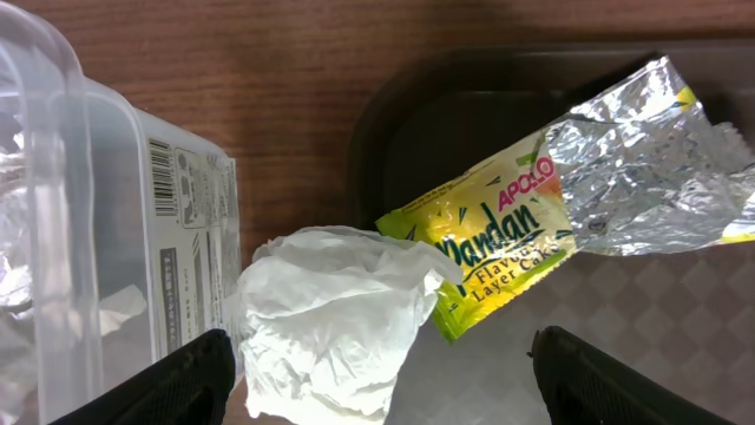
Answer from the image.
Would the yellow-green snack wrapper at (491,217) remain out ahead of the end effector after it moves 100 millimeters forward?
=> No.
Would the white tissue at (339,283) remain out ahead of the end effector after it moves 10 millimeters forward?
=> Yes.
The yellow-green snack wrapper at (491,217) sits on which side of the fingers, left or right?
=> right
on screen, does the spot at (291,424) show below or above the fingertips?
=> Below.
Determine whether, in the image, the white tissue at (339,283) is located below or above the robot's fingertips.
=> Above.
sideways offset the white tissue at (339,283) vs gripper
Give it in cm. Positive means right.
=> -1.2
